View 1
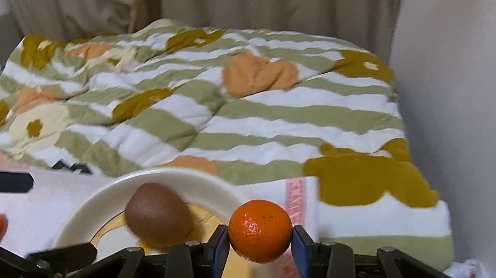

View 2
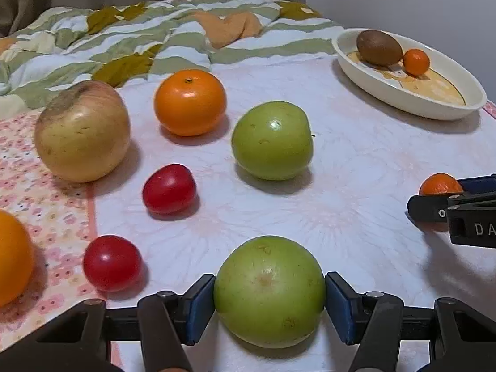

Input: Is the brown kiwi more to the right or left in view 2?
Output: right
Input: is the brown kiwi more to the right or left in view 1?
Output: left
